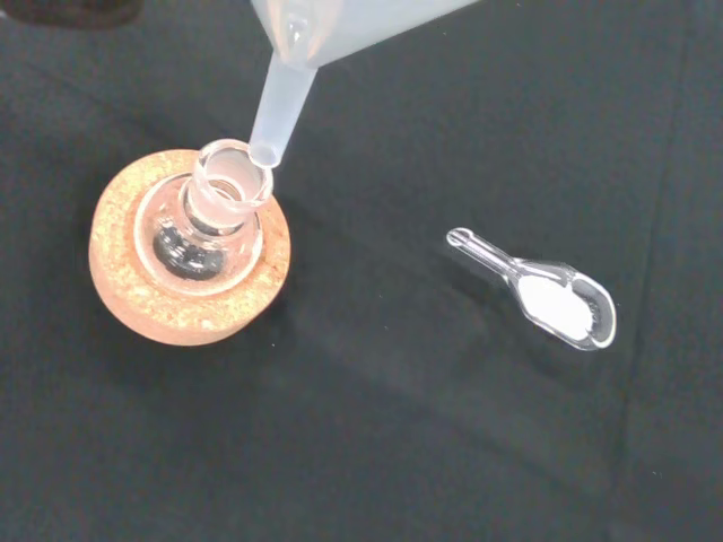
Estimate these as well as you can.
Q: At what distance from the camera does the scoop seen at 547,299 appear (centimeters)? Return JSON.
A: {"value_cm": 37.1}
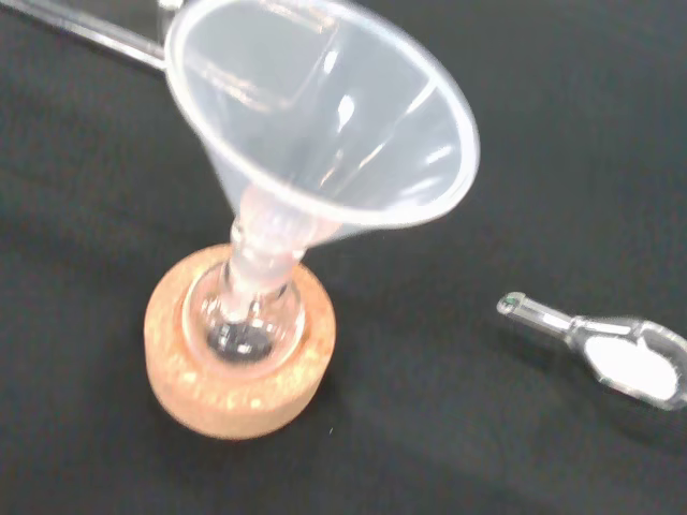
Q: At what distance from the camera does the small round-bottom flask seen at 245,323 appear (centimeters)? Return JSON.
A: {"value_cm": 25.6}
